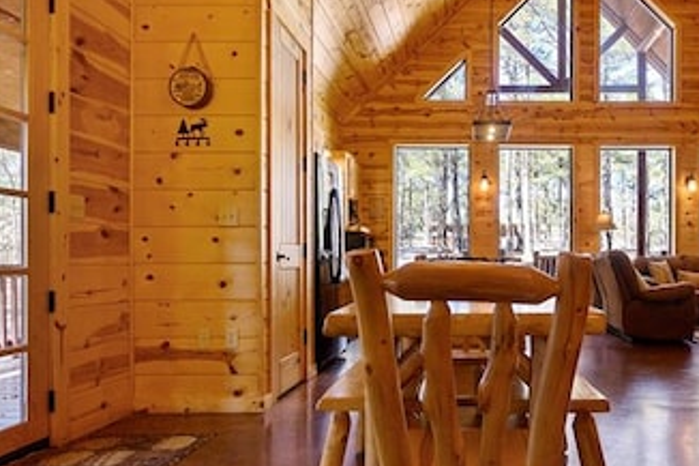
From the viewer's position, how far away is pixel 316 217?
4854 millimetres

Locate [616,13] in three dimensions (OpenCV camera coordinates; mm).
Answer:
(3967, -3266, 8796)

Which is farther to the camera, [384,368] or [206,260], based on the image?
[206,260]

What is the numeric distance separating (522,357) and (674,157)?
771 cm

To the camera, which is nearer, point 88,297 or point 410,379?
point 410,379

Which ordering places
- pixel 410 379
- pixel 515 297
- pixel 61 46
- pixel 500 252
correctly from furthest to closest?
1. pixel 500 252
2. pixel 61 46
3. pixel 410 379
4. pixel 515 297

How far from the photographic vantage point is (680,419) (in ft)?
9.97

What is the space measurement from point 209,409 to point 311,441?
87 cm

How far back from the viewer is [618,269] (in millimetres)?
5842

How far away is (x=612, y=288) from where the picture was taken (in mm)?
6009

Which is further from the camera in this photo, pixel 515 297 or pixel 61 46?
pixel 61 46

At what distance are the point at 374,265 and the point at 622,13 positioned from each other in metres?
9.21

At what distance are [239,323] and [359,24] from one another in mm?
4175

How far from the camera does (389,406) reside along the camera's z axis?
46.8 inches

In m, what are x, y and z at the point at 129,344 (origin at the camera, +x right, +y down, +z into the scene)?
(-1.14, 0.61, 3.71)

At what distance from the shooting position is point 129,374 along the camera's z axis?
12.2 ft

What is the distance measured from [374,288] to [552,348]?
0.34 meters

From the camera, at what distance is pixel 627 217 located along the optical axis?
28.2 ft

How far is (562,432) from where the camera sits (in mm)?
1153

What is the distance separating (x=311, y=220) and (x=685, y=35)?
6910 mm

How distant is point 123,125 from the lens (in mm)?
3704

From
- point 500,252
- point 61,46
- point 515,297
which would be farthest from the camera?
point 500,252

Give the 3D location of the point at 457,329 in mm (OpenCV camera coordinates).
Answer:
(290, 254, 1624)
